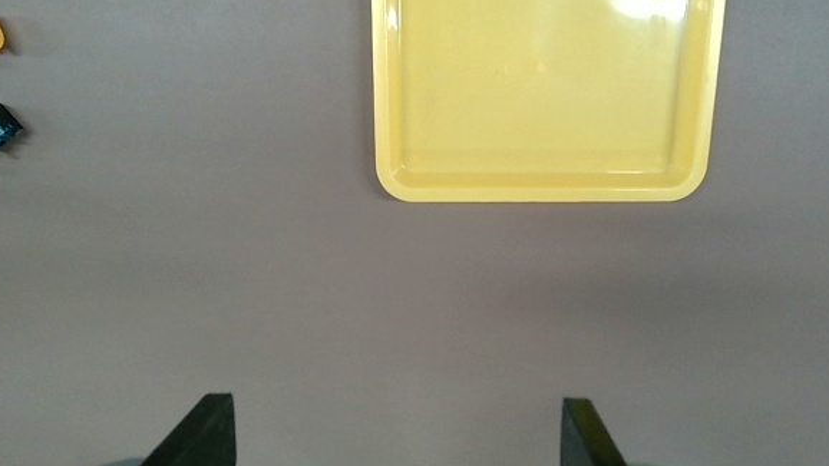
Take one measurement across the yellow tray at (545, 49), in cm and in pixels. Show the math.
Real size ≈ 33.4 cm
Opposite edges: (375, 59), (717, 59)
Size in the image = 717 - 375 = 342 px
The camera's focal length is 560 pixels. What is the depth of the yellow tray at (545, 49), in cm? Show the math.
Distance from the camera = focal length · real size / size in the image = 560 · 33.4 / 342 = 54.7 cm
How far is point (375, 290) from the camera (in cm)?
61.6
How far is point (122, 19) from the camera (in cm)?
54.3
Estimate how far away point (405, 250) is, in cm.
60.5
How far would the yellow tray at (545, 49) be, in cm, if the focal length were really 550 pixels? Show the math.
Distance from the camera = focal length · real size / size in the image = 550 · 33.4 / 342 = 53.7 cm
